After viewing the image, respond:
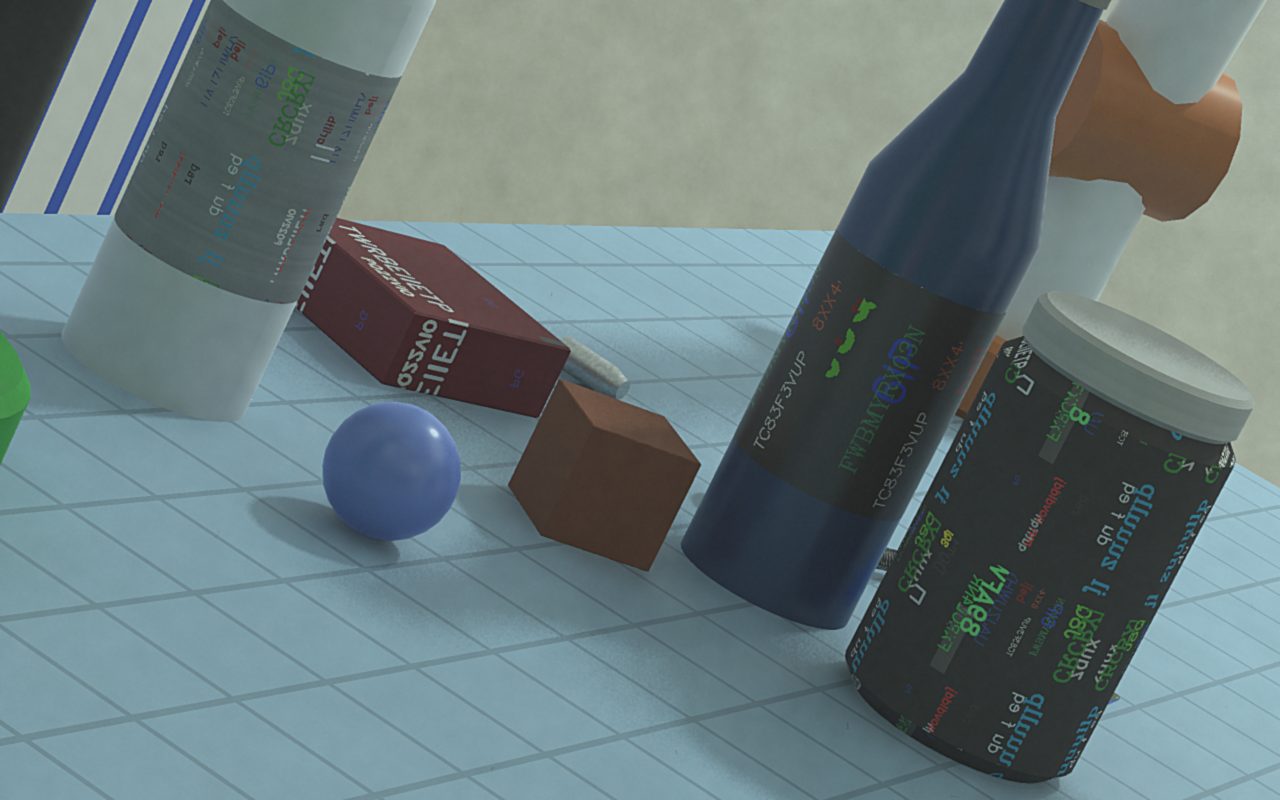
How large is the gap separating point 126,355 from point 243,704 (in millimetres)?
215

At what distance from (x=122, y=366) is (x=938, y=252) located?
0.254 metres

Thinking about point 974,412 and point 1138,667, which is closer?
point 974,412

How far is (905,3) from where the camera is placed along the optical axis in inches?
145.87

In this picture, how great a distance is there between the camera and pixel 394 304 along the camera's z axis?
1307mm

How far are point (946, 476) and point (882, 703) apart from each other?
71 mm

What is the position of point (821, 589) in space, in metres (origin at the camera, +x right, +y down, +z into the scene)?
(0.057, 0.060, 1.266)

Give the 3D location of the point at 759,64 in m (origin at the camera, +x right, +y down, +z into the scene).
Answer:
(0.113, -0.316, 3.775)

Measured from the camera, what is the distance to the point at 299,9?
45.11 inches

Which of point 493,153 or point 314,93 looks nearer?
point 314,93

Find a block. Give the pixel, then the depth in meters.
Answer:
(603, 475), 1.228 meters

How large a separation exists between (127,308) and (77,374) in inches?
0.95

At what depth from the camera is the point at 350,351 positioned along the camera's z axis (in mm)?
1319

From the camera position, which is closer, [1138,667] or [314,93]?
[314,93]

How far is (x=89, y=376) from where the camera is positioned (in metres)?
1.172

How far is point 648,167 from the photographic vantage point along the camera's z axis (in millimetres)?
3831

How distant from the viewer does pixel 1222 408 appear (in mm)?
1184

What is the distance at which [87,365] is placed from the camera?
3.869 ft

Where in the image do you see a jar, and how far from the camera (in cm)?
[1048,539], 118.4 cm
